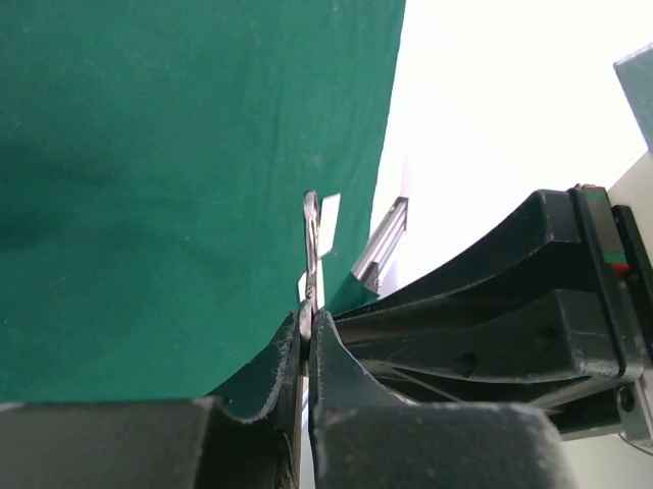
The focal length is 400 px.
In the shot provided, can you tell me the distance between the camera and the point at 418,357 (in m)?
0.150

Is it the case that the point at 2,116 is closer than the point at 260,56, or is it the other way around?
the point at 2,116

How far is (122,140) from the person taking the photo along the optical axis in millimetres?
191

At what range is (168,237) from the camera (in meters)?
0.232

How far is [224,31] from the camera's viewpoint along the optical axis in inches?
9.37

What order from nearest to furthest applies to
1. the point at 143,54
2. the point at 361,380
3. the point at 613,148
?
the point at 361,380, the point at 143,54, the point at 613,148

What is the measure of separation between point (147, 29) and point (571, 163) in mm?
645

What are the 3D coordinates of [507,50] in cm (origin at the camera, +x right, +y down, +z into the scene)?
(25.8, -29.3, 58.3)

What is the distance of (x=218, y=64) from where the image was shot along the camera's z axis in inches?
9.43

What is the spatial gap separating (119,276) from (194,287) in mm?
61

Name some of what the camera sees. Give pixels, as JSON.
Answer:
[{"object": "forceps", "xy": [311, 229]}]

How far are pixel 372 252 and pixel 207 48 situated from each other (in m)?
0.467

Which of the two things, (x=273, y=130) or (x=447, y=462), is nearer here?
(x=447, y=462)

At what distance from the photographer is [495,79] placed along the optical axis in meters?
0.611

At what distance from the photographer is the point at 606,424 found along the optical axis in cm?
12.5

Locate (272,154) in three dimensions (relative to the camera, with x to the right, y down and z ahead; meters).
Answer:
(-0.048, -0.074, 0.315)

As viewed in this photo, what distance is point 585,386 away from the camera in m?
0.109

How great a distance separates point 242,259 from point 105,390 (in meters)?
0.129
